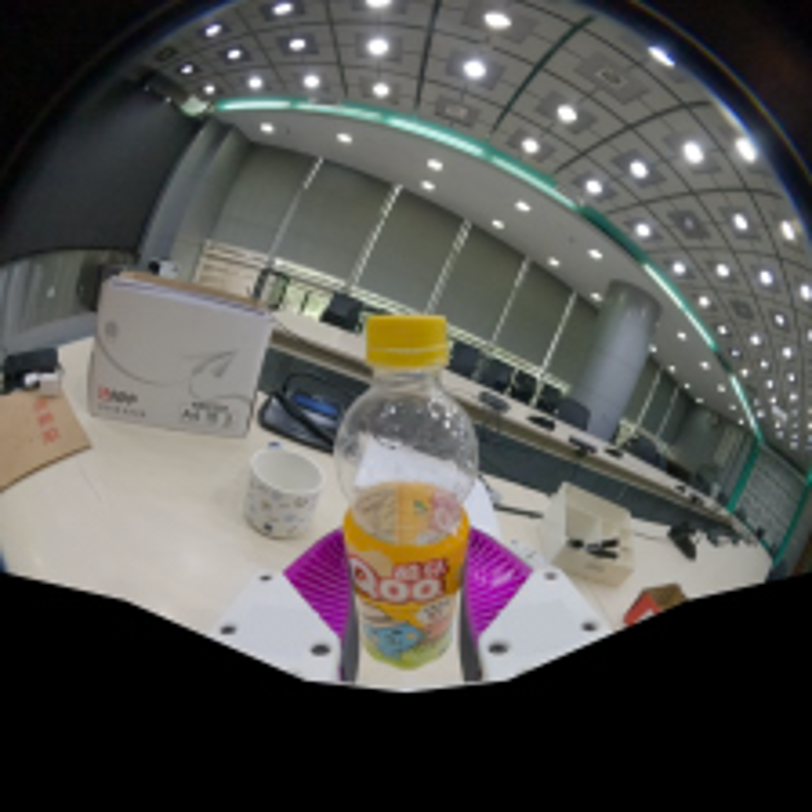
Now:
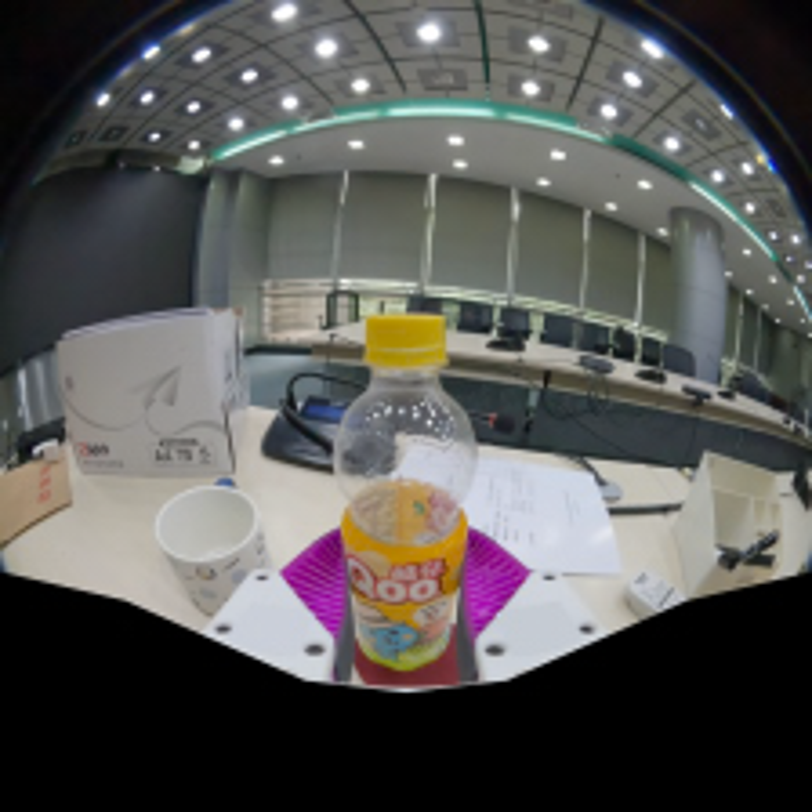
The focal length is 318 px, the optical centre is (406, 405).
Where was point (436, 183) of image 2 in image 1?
[398, 194]
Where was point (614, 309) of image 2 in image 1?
[523, 353]
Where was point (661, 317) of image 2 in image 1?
[568, 370]
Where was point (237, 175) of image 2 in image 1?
[226, 130]
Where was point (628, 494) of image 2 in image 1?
[506, 499]
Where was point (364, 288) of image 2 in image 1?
[295, 273]
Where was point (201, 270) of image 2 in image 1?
[158, 214]
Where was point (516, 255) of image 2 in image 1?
[446, 281]
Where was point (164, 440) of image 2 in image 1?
[199, 403]
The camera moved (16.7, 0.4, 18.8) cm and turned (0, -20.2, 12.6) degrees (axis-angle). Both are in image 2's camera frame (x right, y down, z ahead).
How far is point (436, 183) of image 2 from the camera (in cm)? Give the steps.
In image 1: (398, 194)
Lens distortion: too large to triangulate
Estimated depth ~ 413.7 cm
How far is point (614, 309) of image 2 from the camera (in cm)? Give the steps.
In image 1: (523, 353)
Lens distortion: too large to triangulate
Estimated depth ~ 459.3 cm
